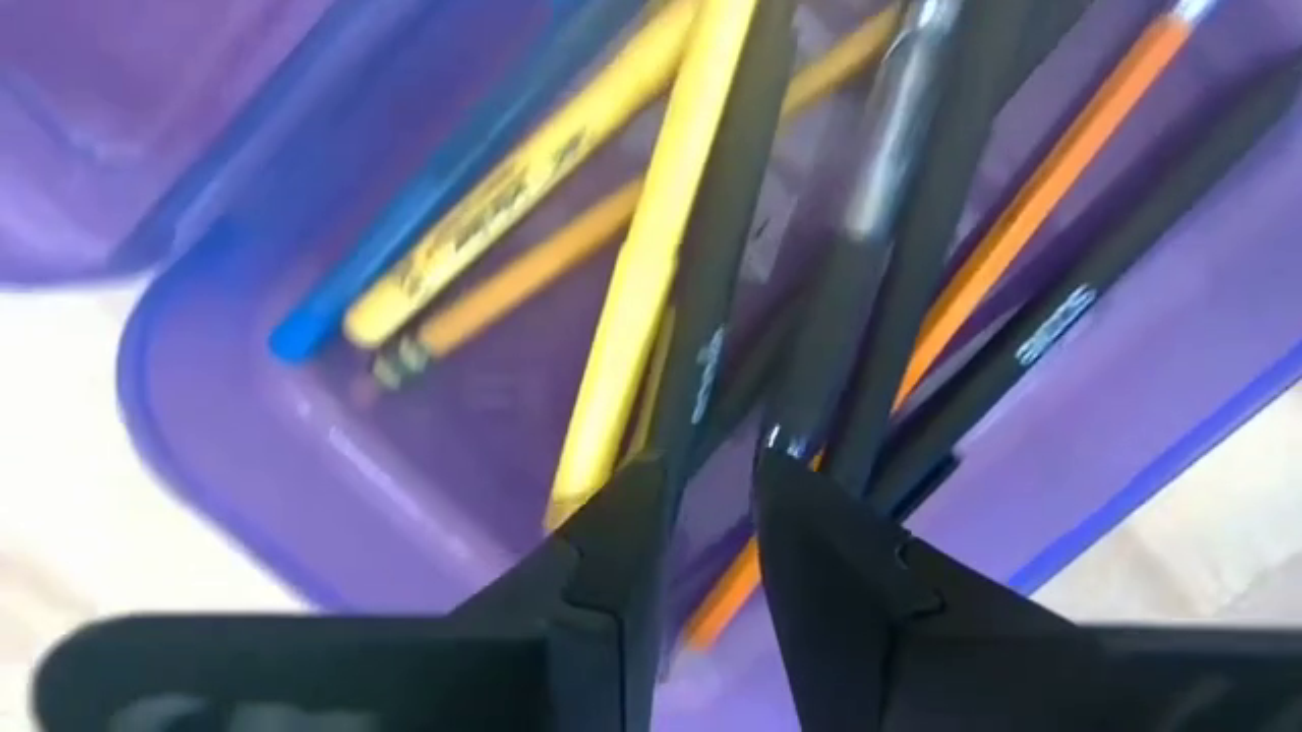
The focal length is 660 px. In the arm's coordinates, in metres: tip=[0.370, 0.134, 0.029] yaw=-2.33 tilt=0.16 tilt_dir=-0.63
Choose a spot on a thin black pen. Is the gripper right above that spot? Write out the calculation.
Thin black pen: pixel (717, 306)
Spot straight below the gripper: (708, 445)
Offset right in the image ≈ 0.001 m
Offset up in the image ≈ 0.027 m
Image right, in the arm's axes = (cos(yaw), sin(yaw)) = (cos(-2.33), sin(-2.33)) = (-0.688, -0.725)
Image up, in the arm's axes = (-sin(yaw), cos(yaw)) = (0.725, -0.688)
Move = offset right × image right + offset up × image up = 0.001 × (-0.688, -0.725) + 0.027 × (0.725, -0.688) = (0.019, -0.019) m
Goal = tip + move = (0.370, 0.134) + (0.019, -0.019) = (0.389, 0.115) m
Distance to move = √(0.019² + (-0.019)²) = 0.027 m
Lined up (within 0.02 m)? 0.027 ≥ 0.02, so no
